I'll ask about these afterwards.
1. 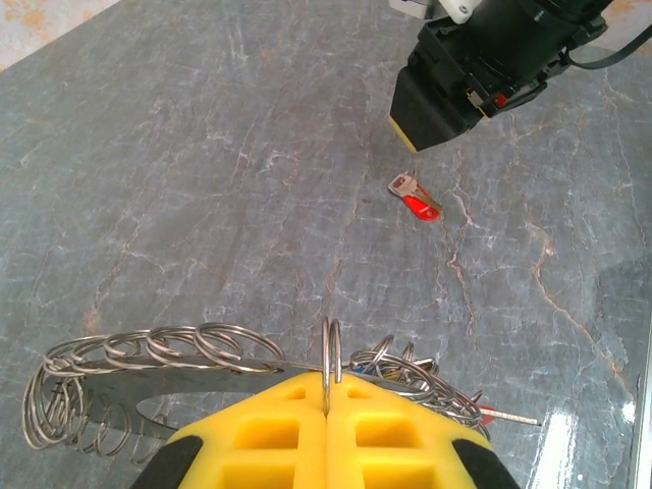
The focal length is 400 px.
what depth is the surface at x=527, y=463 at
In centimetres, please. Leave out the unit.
24.0
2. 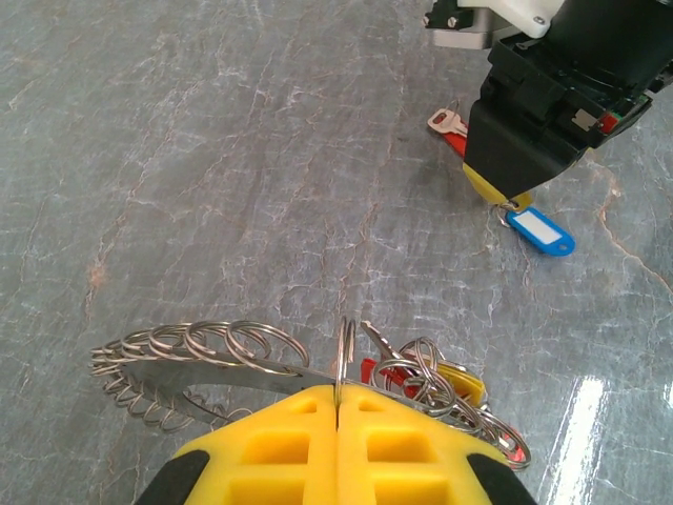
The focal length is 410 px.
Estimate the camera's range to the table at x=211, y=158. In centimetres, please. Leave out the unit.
31.7
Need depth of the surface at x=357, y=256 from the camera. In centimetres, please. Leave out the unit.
27.0
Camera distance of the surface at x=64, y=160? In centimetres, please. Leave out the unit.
32.1
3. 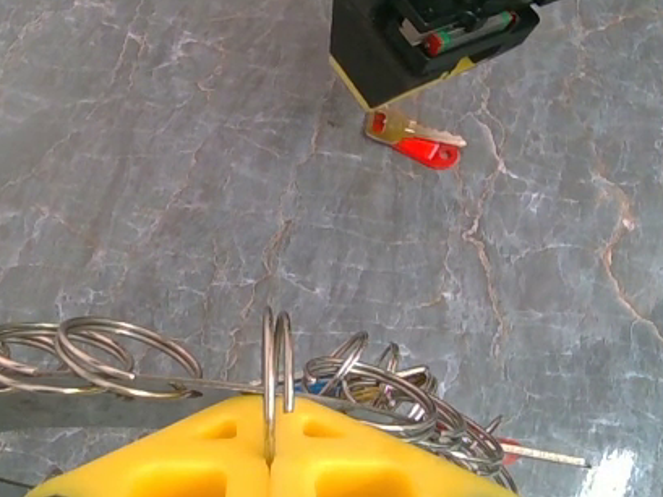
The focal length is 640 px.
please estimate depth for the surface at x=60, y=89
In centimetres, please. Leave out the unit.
32.9
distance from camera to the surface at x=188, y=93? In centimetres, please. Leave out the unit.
33.9
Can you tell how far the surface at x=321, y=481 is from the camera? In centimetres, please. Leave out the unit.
7.4
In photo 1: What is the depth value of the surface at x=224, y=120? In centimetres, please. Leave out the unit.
41.9
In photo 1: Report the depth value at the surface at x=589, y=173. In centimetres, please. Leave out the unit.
37.0
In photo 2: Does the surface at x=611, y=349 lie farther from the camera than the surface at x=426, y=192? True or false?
False.
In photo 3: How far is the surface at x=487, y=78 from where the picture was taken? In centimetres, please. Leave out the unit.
37.1
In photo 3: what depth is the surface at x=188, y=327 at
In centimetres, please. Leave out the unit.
27.8
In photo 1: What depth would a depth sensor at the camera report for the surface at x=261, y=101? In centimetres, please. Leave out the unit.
43.7
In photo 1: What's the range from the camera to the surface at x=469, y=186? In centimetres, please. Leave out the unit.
36.3
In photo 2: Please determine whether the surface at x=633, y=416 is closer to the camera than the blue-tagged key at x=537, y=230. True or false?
True.
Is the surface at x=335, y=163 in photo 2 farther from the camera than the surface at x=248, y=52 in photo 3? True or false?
False.
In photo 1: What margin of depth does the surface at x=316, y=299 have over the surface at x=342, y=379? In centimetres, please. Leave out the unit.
21.7
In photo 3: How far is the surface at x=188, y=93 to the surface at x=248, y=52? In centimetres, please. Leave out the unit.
4.6
